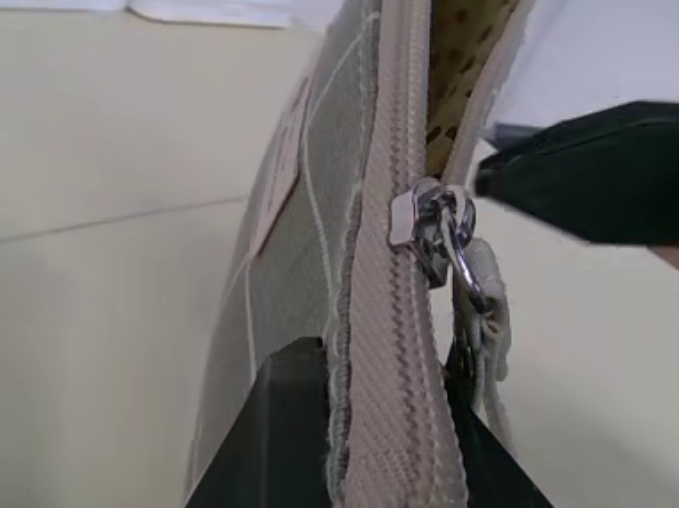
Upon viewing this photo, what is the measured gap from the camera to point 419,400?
0.063 meters

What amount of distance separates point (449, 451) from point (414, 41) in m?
0.063

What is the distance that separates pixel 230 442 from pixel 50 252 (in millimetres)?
231

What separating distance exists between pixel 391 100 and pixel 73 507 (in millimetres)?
147

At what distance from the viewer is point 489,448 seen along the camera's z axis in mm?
68

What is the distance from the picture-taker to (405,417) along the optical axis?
0.203ft

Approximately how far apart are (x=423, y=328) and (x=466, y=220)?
1.6 centimetres

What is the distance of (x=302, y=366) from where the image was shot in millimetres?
72

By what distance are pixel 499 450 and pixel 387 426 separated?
0.044 ft

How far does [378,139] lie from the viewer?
89 mm

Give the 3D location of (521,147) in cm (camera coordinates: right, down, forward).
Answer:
(3.2, -1.9, 13.0)

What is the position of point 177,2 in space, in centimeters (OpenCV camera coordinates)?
(-12.9, -19.9, 56.3)

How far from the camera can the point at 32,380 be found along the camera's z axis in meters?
0.213

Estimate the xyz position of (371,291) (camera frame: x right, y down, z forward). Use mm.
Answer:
(3, 4, 71)

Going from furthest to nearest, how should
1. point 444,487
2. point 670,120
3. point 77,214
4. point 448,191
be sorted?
point 77,214 → point 670,120 → point 448,191 → point 444,487

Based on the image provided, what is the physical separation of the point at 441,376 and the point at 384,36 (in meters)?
0.059

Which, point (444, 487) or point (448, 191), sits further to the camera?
point (448, 191)

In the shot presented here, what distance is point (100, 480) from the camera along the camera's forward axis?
0.192 meters

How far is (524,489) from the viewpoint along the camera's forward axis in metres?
0.065

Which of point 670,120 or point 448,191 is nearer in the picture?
point 448,191

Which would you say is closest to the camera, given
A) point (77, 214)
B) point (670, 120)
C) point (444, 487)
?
point (444, 487)

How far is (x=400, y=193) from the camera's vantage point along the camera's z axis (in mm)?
80
